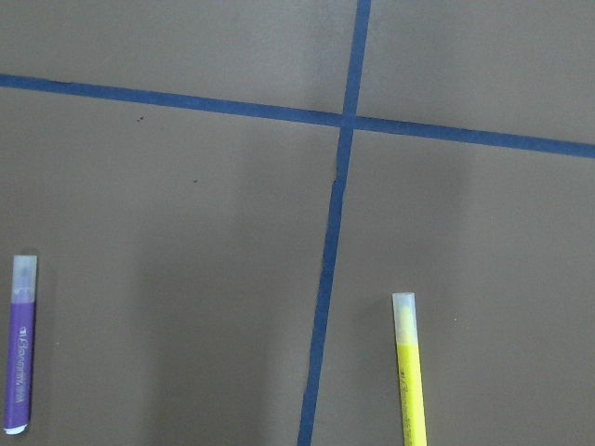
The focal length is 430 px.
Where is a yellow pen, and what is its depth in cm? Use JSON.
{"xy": [409, 373], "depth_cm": 31.1}
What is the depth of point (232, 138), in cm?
33.2
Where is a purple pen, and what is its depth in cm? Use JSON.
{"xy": [19, 347], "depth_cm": 32.3}
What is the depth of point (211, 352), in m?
0.326
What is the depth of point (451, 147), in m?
0.325
